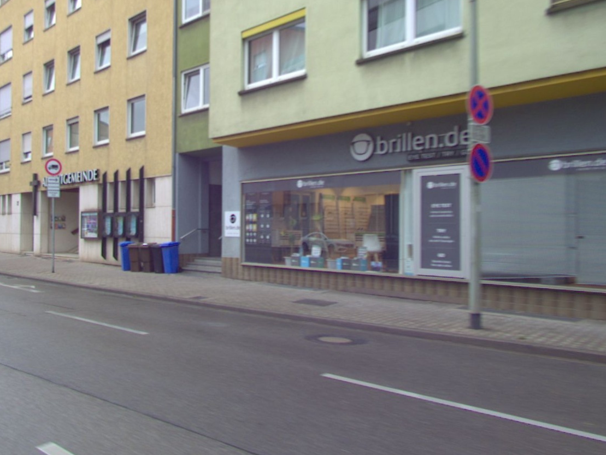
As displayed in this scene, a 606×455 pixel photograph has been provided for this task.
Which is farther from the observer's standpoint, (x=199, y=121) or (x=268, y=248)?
(x=199, y=121)

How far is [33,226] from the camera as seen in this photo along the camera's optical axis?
25907 mm

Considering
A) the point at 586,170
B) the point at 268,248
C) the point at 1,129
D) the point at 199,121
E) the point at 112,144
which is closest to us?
the point at 586,170

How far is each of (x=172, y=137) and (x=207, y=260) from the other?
402 cm

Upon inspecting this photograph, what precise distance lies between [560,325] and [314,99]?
642 cm

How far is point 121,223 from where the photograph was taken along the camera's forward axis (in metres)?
19.2

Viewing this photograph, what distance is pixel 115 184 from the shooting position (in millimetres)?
19295

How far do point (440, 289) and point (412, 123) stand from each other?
3.38 meters

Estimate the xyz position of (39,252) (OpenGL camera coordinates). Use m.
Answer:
(-12.26, -1.13, -24.01)

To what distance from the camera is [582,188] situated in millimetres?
9894

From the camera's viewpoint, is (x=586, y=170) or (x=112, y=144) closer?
(x=586, y=170)

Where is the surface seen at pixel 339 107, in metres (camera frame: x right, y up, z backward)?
(0.75, 2.49, -11.78)

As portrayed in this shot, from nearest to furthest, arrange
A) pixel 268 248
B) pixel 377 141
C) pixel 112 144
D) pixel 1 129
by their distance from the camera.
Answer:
pixel 377 141 < pixel 268 248 < pixel 112 144 < pixel 1 129

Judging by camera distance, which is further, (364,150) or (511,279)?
(364,150)

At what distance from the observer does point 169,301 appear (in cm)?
1189

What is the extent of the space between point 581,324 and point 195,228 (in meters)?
11.5

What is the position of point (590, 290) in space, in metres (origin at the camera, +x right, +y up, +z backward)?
(4.64, -0.99, -9.73)

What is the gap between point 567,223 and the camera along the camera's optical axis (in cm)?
1003

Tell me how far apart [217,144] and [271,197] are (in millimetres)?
2727

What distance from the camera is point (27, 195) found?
84.6ft

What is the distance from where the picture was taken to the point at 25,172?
25037 millimetres

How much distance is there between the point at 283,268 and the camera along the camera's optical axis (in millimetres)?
14135

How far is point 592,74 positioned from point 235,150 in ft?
29.7
